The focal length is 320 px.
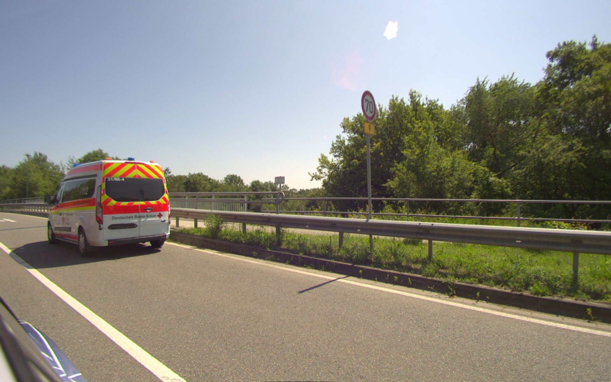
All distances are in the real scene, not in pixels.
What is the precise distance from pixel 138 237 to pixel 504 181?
16765 mm

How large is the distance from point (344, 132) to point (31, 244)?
73.5ft

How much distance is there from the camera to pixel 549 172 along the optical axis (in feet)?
49.9

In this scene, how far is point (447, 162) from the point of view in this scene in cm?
1643

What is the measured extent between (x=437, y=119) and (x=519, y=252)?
22.1m

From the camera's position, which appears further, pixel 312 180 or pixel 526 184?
pixel 312 180

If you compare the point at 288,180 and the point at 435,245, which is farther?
the point at 288,180

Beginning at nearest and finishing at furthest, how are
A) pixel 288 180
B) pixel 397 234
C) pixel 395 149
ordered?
1. pixel 397 234
2. pixel 288 180
3. pixel 395 149

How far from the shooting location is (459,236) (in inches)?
205

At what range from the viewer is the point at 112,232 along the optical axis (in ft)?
21.6

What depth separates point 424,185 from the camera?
54.9ft

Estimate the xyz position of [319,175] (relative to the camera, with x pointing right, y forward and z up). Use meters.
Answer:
(1.47, 24.45, 1.04)

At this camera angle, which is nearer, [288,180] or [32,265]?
[32,265]

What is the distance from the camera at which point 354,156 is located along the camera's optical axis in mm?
29908

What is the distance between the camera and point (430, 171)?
53.1 feet

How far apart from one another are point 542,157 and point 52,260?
18948mm

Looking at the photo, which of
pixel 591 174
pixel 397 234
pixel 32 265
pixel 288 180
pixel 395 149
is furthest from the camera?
pixel 395 149

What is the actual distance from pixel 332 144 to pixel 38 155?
7102cm

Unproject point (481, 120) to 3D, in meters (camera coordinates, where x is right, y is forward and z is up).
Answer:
(12.40, 21.72, 4.62)

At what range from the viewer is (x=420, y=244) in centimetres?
736

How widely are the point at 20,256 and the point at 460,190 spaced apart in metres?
18.1

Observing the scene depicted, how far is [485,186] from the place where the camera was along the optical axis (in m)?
16.3

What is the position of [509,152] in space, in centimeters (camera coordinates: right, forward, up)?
(1195, 1820, 207)
